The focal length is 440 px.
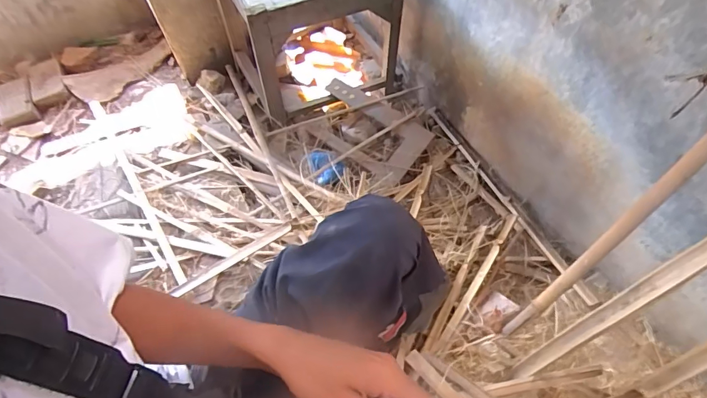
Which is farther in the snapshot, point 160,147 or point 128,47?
point 128,47

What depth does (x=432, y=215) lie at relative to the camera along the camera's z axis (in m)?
1.17

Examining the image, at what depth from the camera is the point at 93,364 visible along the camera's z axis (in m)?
0.31

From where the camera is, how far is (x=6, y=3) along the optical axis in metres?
1.44

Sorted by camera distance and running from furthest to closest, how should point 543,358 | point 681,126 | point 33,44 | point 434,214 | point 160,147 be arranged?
point 33,44 → point 160,147 → point 434,214 → point 543,358 → point 681,126

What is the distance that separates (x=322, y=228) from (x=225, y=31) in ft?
3.45

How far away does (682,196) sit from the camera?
29.68 inches

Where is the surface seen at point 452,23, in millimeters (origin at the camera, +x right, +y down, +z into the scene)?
(255, -454, 1128)

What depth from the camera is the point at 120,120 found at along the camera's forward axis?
1.40 metres

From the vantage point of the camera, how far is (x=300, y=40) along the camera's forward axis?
155.8cm

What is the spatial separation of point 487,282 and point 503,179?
0.32 m

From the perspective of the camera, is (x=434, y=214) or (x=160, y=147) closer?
(x=434, y=214)

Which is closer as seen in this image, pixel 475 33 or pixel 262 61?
pixel 475 33

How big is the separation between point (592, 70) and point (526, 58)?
0.504ft

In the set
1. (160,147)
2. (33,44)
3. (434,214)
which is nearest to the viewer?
(434,214)

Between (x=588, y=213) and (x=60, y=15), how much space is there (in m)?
1.77

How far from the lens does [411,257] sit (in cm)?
52.5

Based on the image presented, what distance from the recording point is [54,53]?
158.1cm

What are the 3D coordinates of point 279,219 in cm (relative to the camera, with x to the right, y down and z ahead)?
(-19.8, 5.6, 116.3)

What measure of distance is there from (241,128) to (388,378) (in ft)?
3.58

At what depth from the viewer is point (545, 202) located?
1.10 m

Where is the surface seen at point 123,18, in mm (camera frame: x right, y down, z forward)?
(-842, -663, 1596)

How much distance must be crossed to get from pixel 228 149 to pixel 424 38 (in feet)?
2.19
